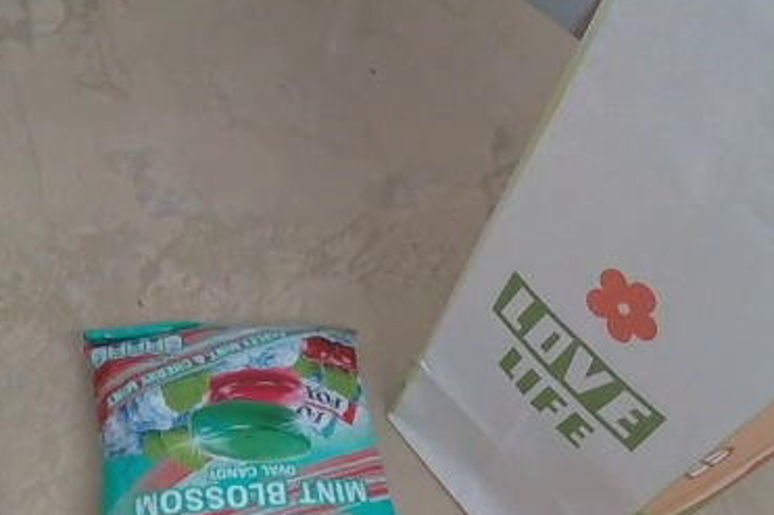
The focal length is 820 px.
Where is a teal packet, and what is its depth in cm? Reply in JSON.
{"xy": [232, 501], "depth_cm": 32.6}
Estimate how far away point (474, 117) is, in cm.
55.8
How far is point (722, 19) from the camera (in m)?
0.204
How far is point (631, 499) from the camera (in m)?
0.310
